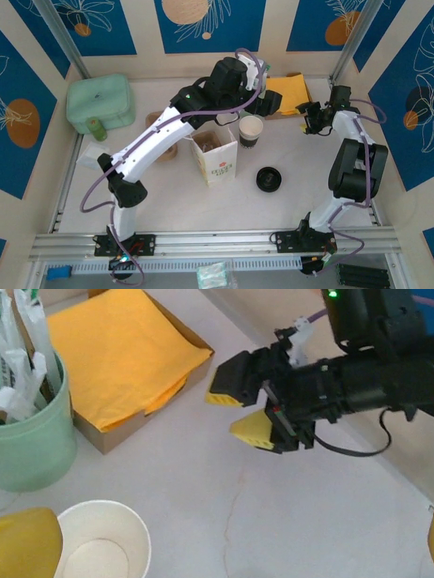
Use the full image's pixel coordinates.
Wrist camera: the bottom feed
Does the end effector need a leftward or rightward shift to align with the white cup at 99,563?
left

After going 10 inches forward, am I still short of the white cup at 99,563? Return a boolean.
false

